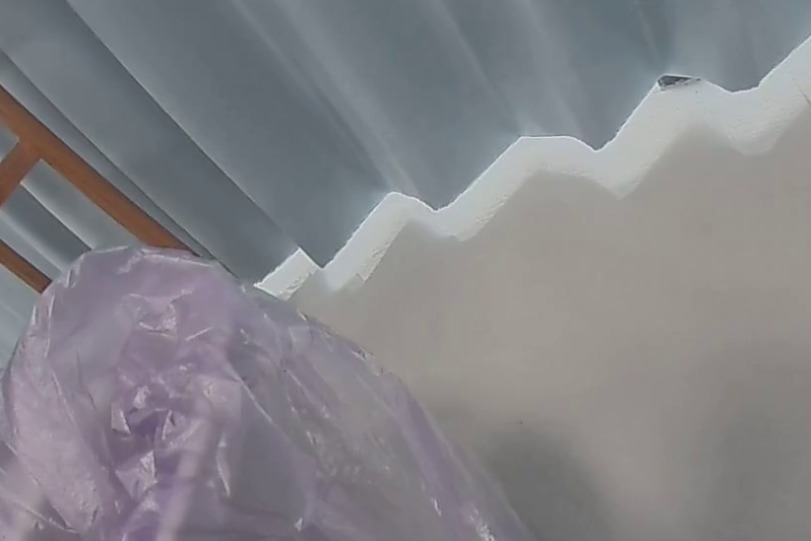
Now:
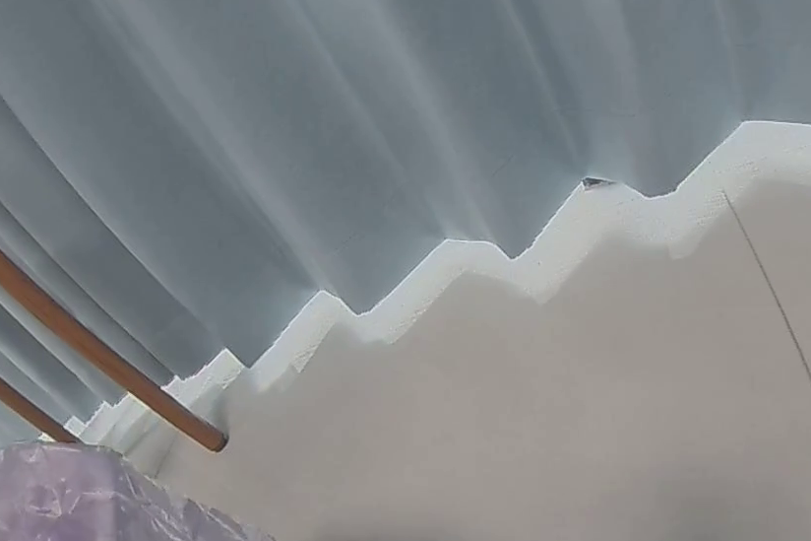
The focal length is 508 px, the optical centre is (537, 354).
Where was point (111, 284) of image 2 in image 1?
[179, 191]
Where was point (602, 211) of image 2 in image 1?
[683, 107]
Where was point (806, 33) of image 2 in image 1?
out of view
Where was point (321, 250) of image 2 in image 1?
[400, 144]
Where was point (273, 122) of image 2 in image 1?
[354, 16]
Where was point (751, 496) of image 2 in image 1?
out of view
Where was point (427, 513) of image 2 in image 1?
[520, 389]
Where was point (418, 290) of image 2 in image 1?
[494, 186]
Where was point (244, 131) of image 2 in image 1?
[326, 25]
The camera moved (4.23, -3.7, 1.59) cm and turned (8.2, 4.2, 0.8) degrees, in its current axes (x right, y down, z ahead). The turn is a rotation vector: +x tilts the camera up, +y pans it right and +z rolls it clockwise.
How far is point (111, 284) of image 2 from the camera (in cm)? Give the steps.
Match in image 1: (179, 191)
Lens distortion: too large to triangulate
Depth ≈ 57.0 cm
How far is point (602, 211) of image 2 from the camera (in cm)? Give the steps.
Match in image 1: (683, 107)
Lens distortion: too large to triangulate
Depth ≈ 54.1 cm
